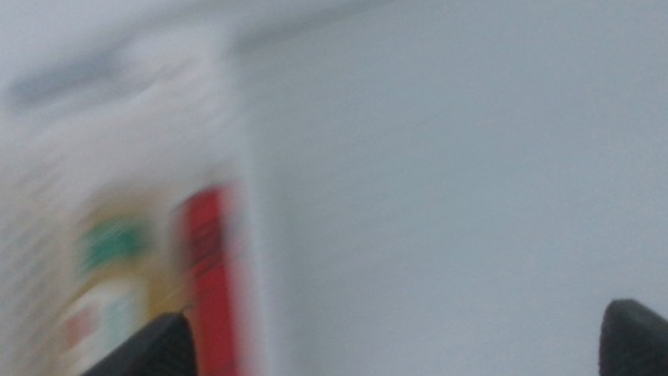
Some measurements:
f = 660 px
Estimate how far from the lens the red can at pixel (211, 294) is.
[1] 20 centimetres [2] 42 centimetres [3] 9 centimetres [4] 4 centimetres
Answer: [2] 42 centimetres
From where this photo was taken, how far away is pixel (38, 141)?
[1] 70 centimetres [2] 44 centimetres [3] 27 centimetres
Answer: [2] 44 centimetres
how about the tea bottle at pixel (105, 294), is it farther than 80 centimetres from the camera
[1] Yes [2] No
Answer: [2] No
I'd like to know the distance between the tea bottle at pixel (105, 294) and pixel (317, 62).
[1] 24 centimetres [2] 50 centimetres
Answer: [1] 24 centimetres
